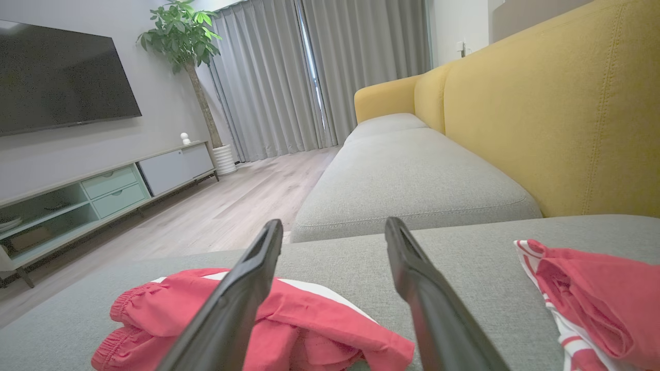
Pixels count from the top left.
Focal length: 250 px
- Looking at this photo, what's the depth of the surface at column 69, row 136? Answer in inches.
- 74.8 inches
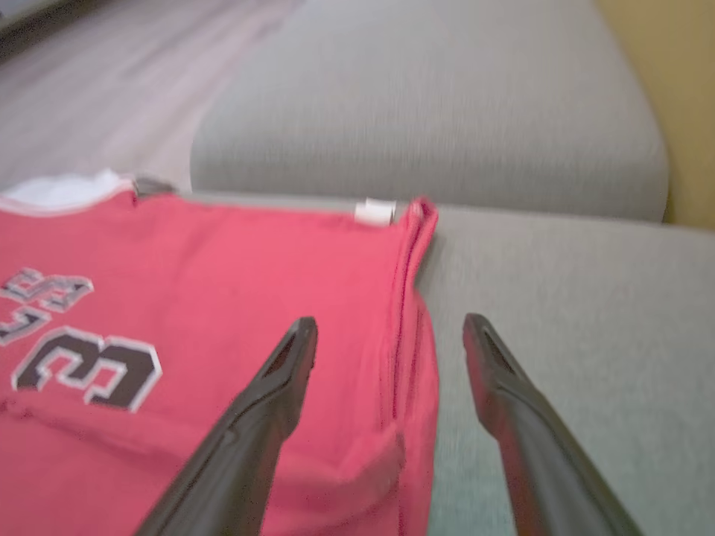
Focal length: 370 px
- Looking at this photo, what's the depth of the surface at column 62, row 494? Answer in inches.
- 5.9 inches
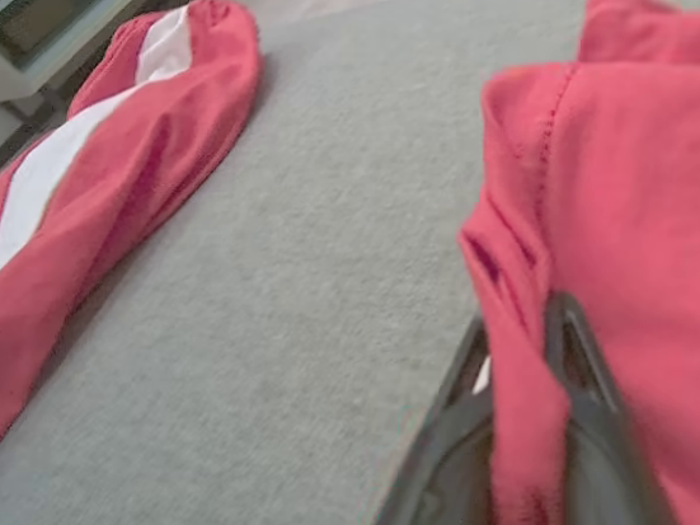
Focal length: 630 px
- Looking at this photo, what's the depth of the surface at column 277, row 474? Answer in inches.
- 6.6 inches
